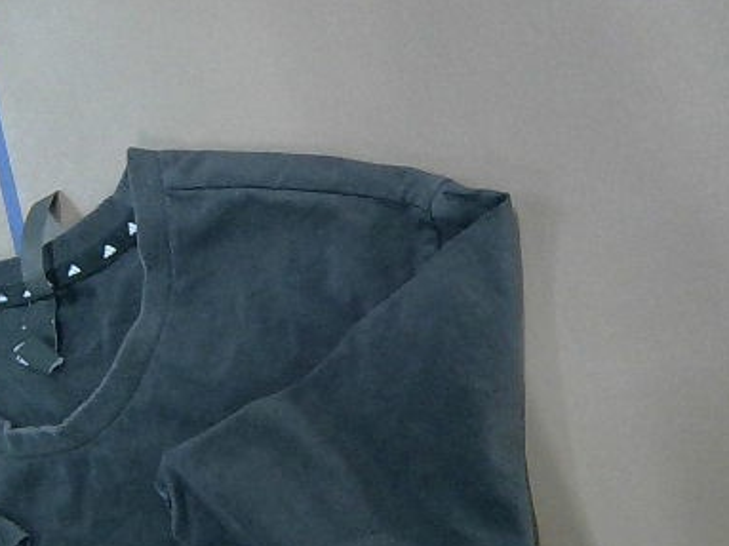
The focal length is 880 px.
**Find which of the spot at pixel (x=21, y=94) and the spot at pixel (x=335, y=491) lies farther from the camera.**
spot at pixel (x=21, y=94)

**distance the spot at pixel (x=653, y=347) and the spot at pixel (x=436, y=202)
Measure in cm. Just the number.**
8.9

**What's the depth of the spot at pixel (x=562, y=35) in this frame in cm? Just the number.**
30.2

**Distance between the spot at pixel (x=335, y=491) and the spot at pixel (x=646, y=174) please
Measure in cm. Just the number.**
15.5

